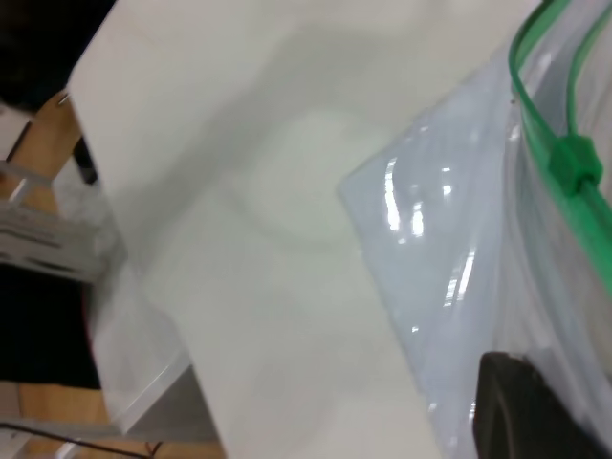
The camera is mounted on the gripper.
Quick sanity check: pixel (318, 196) more than 30 centimetres out from the camera? True or false? -> True.
Depth of pixel (198, 357) from the viewer? Round it. Spell it out. -> Forty-six centimetres.
Could you check which is nearer to the camera, pixel (35, 164) or pixel (178, 20)? -> Pixel (178, 20).
Is the distance from the camera to pixel (22, 162) greater than the distance to pixel (148, 208)? True or false? -> True.
